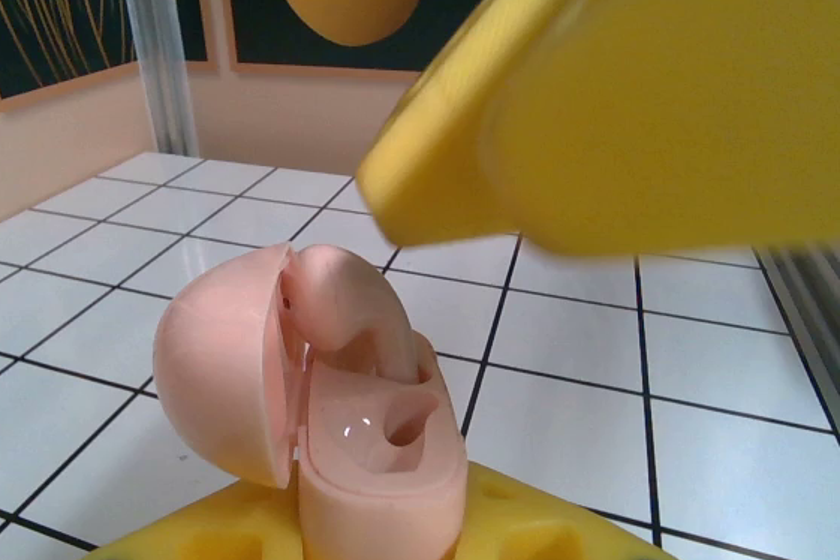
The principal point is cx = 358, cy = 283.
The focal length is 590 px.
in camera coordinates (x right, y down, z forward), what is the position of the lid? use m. (-0.015, 0.008, 0.071)
